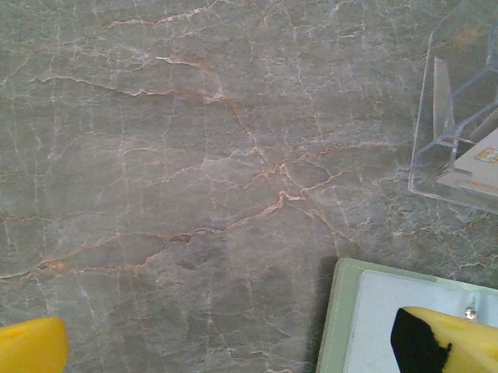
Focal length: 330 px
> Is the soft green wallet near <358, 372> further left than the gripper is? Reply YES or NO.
NO
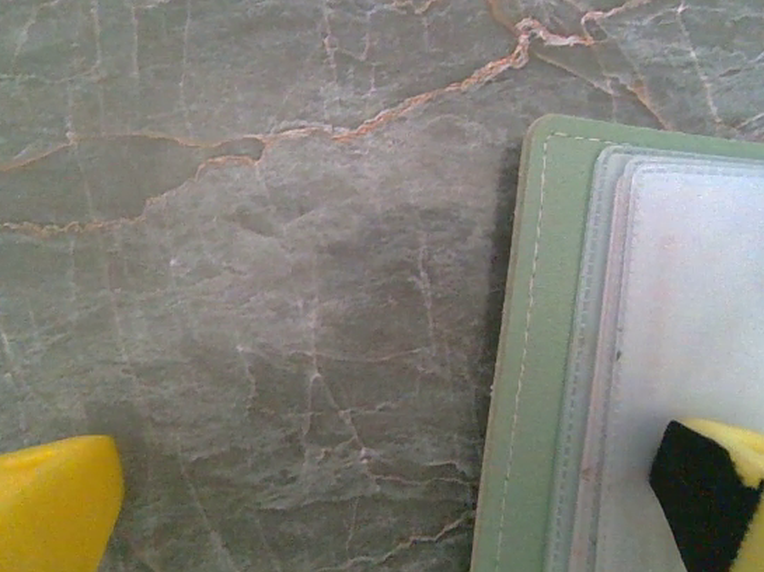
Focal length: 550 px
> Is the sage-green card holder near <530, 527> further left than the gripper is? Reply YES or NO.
NO
